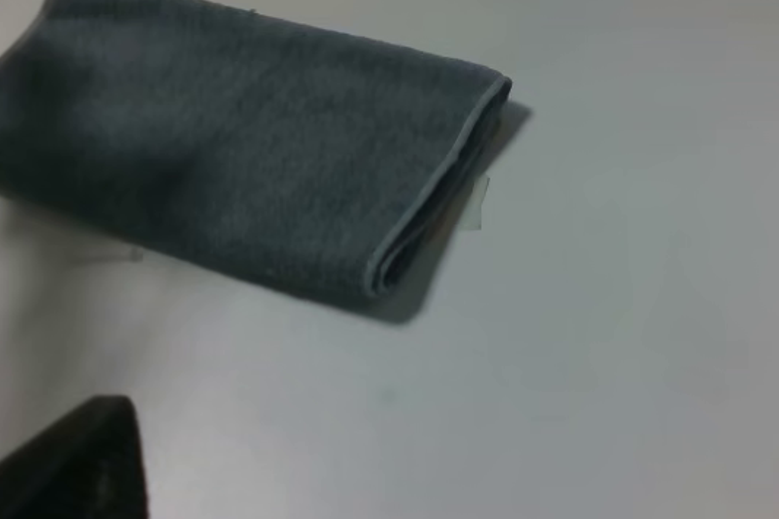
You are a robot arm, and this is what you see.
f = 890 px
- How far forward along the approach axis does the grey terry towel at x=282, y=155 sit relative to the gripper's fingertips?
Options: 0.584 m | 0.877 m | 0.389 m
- 0.389 m
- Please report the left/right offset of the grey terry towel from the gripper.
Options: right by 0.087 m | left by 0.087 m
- left by 0.087 m
